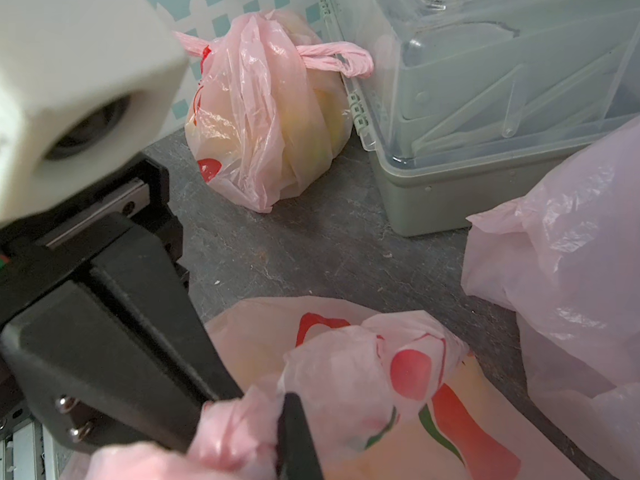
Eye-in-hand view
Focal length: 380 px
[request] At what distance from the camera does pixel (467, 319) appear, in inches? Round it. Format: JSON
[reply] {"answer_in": 15}
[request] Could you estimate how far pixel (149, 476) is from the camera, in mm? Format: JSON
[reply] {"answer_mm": 70}
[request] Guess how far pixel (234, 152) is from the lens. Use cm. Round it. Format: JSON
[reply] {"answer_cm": 40}
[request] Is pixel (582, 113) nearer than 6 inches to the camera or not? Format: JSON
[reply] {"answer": false}
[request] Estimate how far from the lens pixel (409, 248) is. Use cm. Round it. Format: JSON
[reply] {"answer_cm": 42}
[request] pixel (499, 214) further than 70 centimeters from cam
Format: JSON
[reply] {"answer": false}
